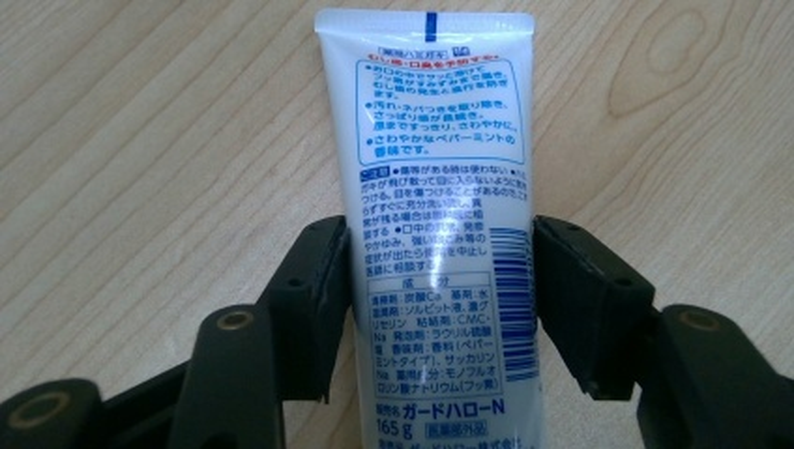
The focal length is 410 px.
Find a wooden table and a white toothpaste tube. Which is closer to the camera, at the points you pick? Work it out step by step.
Wooden table: pixel (141, 141), depth ≈ 11.5 cm
White toothpaste tube: pixel (435, 176), depth ≈ 9.1 cm
Depths: 9.1 < 11.5
Closer: white toothpaste tube
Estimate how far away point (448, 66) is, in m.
0.107
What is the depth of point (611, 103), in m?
0.121
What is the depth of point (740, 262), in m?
0.118
